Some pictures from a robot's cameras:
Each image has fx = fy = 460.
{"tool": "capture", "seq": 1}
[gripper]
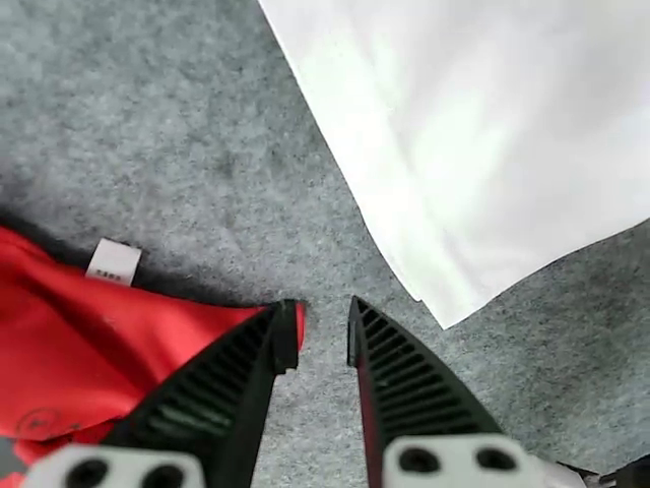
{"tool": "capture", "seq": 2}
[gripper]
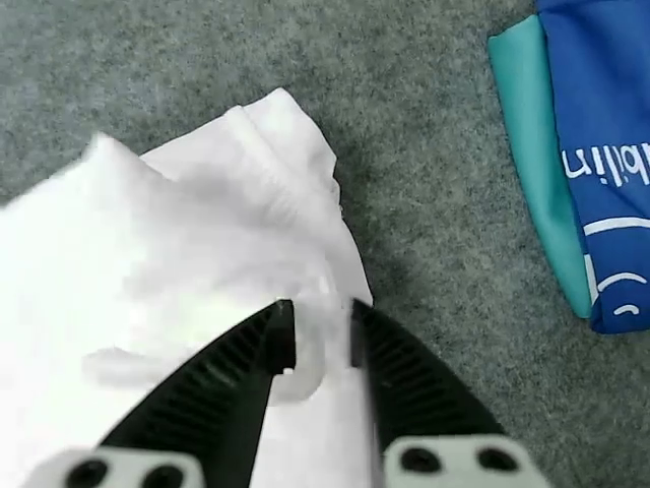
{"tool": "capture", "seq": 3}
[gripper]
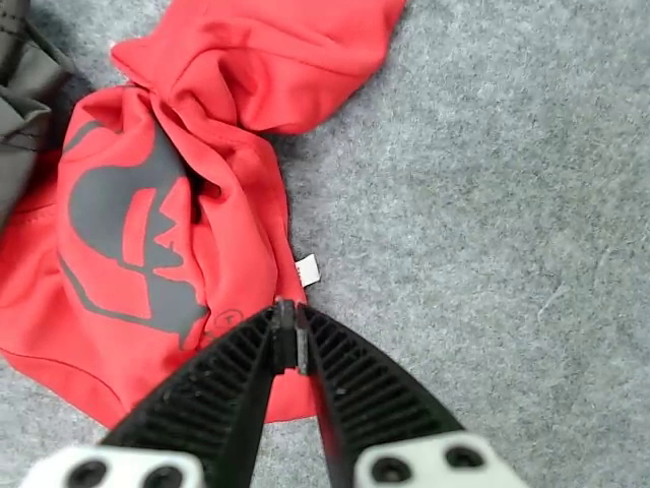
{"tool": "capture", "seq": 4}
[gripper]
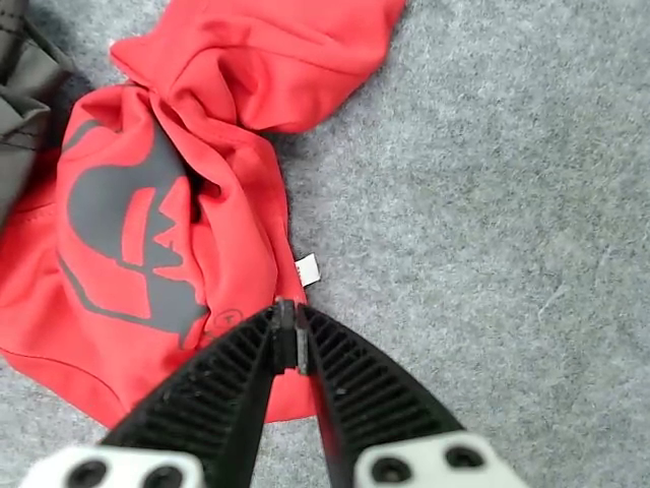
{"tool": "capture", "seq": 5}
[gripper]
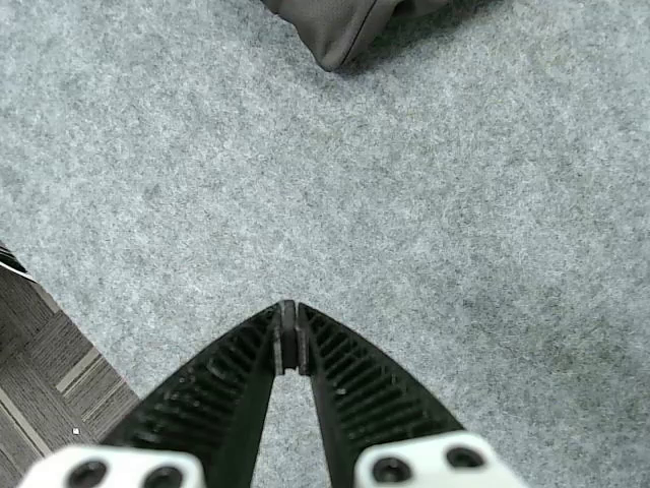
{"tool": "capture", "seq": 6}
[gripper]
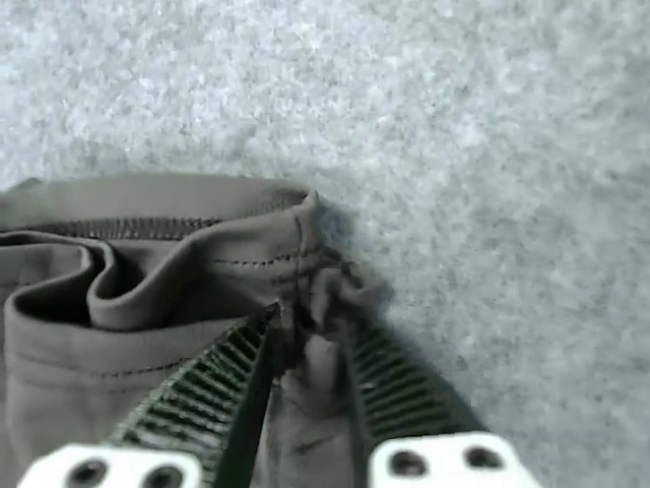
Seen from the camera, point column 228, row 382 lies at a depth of 0.099 m.
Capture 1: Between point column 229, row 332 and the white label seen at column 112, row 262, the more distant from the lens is the white label seen at column 112, row 262.
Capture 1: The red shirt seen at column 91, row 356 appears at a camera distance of 0.156 m.
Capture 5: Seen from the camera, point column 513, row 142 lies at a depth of 0.199 m.
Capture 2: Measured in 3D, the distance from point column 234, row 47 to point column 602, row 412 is 0.258 m.
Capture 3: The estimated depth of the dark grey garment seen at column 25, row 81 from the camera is 0.185 m.
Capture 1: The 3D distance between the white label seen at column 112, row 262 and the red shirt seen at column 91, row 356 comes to 0.032 m.
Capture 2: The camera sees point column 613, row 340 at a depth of 0.235 m.
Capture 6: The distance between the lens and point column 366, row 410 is 0.090 m.
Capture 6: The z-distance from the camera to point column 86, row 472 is 0.074 m.
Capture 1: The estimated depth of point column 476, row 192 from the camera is 0.167 m.
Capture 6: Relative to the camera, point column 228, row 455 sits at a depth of 0.084 m.
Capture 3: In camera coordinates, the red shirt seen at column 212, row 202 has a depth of 0.179 m.
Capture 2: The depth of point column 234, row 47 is 0.227 m.
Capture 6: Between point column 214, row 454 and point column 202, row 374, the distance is 0.022 m.
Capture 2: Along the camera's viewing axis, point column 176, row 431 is 0.083 m out.
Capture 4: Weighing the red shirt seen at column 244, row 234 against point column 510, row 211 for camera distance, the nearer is the red shirt seen at column 244, row 234.
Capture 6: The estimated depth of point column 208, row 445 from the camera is 0.083 m.
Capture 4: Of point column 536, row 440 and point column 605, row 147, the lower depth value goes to point column 605, row 147.
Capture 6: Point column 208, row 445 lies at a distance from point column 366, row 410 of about 0.030 m.
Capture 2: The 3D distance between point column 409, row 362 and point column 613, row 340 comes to 0.189 m.
